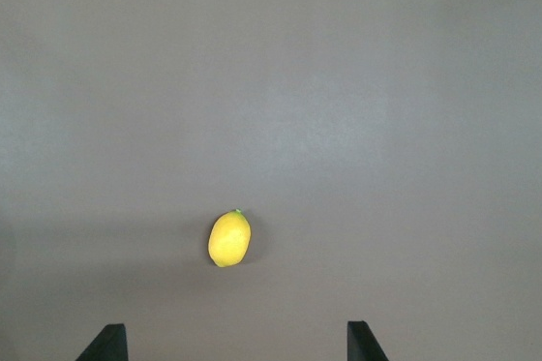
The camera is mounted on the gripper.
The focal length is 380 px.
Prompt: Can you estimate how wide the lemon at pixel (228, 240) actually is? In inches, please.
Response: 2.2

Prompt: What's the real length of the lemon at pixel (228, 240), longest dimension? In inches, please.
Response: 3.5

